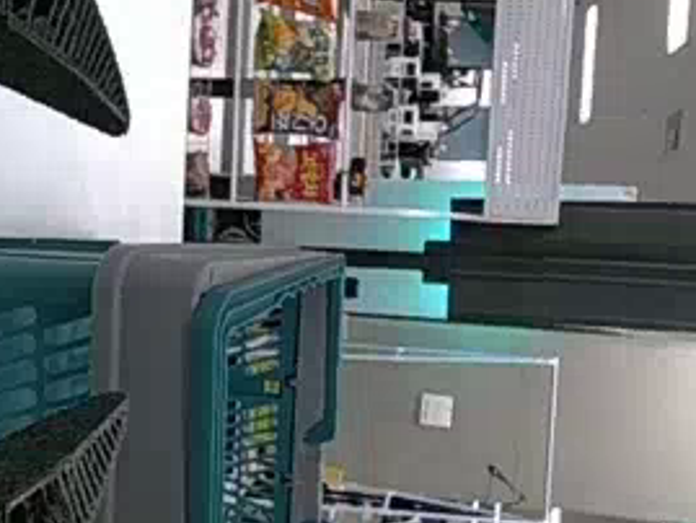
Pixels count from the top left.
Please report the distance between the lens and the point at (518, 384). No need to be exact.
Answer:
Its depth is about 218 cm.
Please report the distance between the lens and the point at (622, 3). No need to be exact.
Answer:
Its depth is about 509 cm.
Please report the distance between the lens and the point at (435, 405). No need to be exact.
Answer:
Its depth is about 224 cm.
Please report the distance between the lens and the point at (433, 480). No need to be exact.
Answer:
Its depth is about 225 cm.
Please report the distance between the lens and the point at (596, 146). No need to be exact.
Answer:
Its depth is about 525 cm.
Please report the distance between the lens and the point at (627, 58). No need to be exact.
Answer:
Its depth is about 474 cm.
